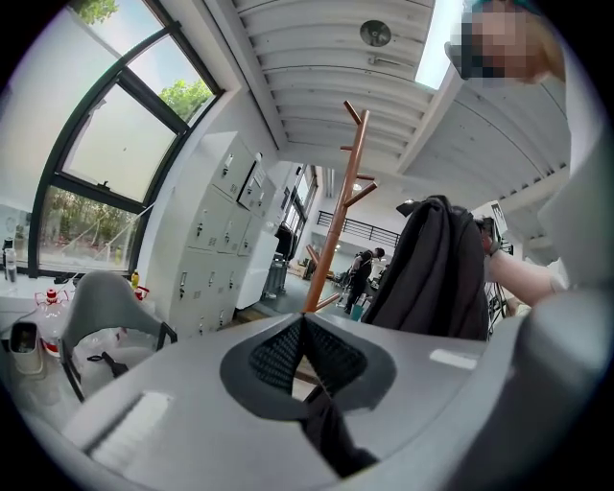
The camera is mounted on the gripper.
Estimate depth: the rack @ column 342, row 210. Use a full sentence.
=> The rack @ column 342, row 210 appears at a camera distance of 37cm.
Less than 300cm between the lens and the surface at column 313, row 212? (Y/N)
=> N
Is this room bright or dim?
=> bright
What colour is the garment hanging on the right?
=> black
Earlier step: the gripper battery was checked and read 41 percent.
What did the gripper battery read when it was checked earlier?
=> 41 percent
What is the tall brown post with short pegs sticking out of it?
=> a coat rack
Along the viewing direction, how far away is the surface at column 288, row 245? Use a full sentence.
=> The depth of the surface at column 288, row 245 is 353cm.
